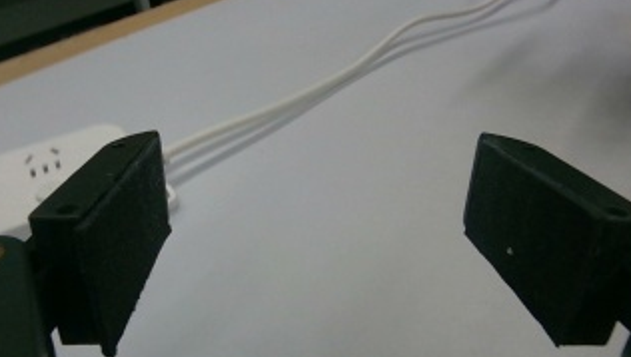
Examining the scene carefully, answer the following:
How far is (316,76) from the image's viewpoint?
0.366 m

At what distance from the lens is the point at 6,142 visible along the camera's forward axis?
293mm

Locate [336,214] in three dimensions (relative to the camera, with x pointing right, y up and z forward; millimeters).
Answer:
(11, -20, 243)

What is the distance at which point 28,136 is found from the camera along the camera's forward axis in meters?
0.298

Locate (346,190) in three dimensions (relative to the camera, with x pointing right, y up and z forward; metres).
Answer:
(0.018, -0.007, 0.259)

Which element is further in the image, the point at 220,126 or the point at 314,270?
the point at 220,126

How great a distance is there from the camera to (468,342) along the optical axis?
0.608 ft

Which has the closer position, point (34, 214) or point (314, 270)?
point (34, 214)

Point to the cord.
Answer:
[342,76]

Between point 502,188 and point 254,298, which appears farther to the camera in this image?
point 254,298

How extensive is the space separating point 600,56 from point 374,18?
0.691 ft

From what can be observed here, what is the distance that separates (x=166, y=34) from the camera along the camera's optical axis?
1.445ft

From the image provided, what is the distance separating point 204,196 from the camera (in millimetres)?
253

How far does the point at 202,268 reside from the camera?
0.213m

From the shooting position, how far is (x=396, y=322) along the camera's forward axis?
192 millimetres

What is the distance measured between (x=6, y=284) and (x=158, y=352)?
0.439ft

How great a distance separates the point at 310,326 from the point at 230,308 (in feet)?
0.123

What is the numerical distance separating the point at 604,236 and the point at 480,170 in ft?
0.111
